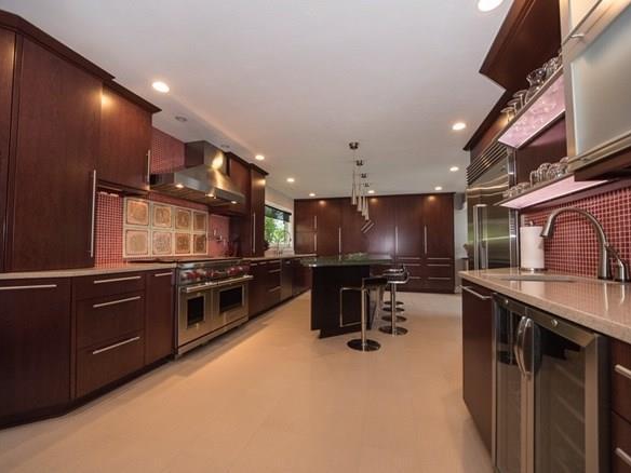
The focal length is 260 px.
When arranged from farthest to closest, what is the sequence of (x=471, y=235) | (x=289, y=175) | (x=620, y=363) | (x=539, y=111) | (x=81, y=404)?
(x=289, y=175), (x=471, y=235), (x=81, y=404), (x=539, y=111), (x=620, y=363)

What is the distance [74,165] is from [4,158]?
0.35 meters

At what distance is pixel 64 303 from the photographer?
1756 millimetres

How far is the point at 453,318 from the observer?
13.2 feet

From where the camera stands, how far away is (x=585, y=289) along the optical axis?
969 millimetres

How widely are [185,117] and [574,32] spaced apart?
10.0 ft

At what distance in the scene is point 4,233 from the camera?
1.67 m

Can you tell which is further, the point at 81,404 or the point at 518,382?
the point at 81,404

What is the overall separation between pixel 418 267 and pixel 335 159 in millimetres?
3819

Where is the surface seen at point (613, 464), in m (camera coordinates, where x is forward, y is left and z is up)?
(0.55, -0.66, -0.50)

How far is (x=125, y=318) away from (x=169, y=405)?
2.49 feet

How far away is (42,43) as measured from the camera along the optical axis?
183 centimetres

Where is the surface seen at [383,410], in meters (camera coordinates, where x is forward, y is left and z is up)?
(1.73, -0.45, -1.15)

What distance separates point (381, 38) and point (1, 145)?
8.02 feet

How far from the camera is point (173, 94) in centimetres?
245

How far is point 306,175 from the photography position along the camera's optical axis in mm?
5063

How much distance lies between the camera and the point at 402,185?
5.73 metres

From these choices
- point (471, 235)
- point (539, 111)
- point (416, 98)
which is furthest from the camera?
point (471, 235)

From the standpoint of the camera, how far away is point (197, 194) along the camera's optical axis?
3.31m

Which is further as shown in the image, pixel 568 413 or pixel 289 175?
pixel 289 175

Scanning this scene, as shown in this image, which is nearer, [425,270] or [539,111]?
[539,111]

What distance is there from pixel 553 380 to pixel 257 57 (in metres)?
2.38

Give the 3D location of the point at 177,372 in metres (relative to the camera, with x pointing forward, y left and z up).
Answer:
(2.37, 1.19, -1.18)
